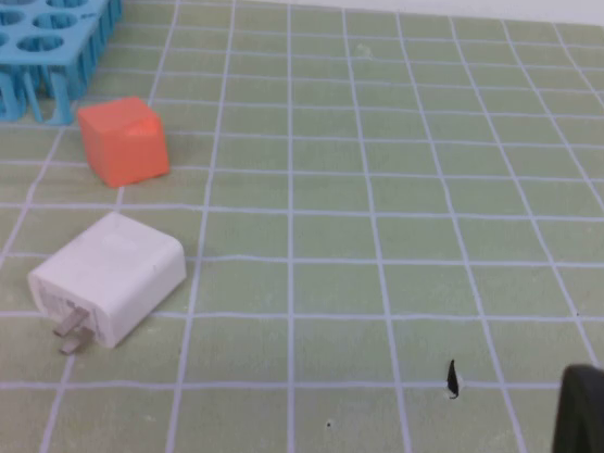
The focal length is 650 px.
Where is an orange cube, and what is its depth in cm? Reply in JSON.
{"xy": [125, 140], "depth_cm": 37.0}
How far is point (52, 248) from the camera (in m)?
0.347
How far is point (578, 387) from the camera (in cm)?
10.4
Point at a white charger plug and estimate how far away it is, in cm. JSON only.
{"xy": [107, 278], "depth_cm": 29.5}
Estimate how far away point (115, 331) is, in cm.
29.4
